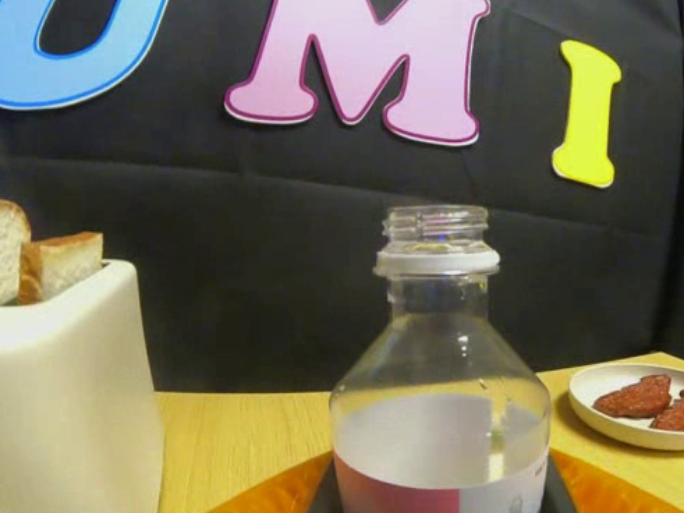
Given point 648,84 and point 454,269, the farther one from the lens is point 648,84.
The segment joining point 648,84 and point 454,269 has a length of 0.969 m.
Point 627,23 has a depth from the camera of 0.711 m.
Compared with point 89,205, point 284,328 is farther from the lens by 0.085 m.
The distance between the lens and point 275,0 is 0.492 m.
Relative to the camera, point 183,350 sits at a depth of 0.499 m.
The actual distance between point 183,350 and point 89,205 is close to 0.214 m.
